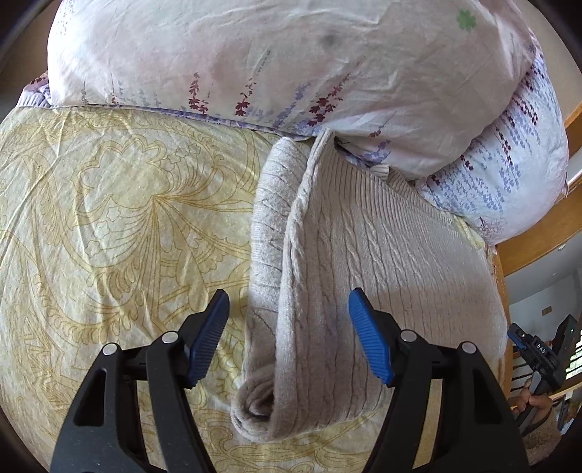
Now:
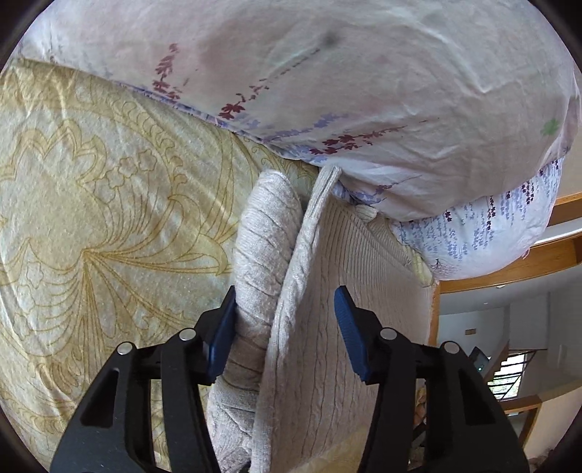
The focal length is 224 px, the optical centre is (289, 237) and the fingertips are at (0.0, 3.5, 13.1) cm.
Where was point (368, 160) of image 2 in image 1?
[350, 115]
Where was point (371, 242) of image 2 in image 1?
[400, 200]
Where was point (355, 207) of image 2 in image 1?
[369, 168]
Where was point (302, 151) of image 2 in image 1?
[303, 127]
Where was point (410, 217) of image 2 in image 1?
[424, 167]
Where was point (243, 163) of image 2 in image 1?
[263, 146]
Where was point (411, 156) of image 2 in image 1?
[374, 95]
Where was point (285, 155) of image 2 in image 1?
[296, 138]
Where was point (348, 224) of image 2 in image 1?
[366, 180]
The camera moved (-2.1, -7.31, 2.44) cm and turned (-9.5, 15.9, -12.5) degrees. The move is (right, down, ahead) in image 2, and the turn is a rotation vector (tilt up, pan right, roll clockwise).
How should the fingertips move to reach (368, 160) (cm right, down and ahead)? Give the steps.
Match in image 1: (350, 115)
Lens distortion: too large to triangulate
Estimated depth ≈ 13.7 cm
Right of the camera ≈ 5.3 cm
Down from the camera ≈ -5.1 cm
From the fingertips = (right, down, depth) − fingertips = (5.3, -5.1, 13.7) − (0.0, 3.5, 13.1) = (5.3, -8.6, 0.6) cm
If I closed now, would that point be between the fingertips? no
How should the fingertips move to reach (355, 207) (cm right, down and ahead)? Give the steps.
Match in image 1: (369, 168)
Lens distortion: small
Corrected for the turn = (369, 168) rotated by (9.5, -15.9, 12.5) degrees = (323, 144)
Disparity in y = 144 − 207 = -63 px
Pixels from centre = 144 − 237 = -93 px
Depth = (focal length × move down − pixels from centre × move ahead) ÷ disparity = (224 × (-7.31) − (-93) × 2.44) ÷ (-63) = (-1637.44 − (-226.92)) ÷ (-63) = -1410.52 ÷ (-63) = 22.4 cm
Right of the camera ≈ 6.8 cm
Down from the camera ≈ -3.1 cm
From the fingertips = (right, down, depth) − fingertips = (6.8, -3.1, 22.4) − (0.0, 3.5, 13.1) = (6.8, -6.6, 9.3) cm
If I closed now, would that point be between the fingertips? no
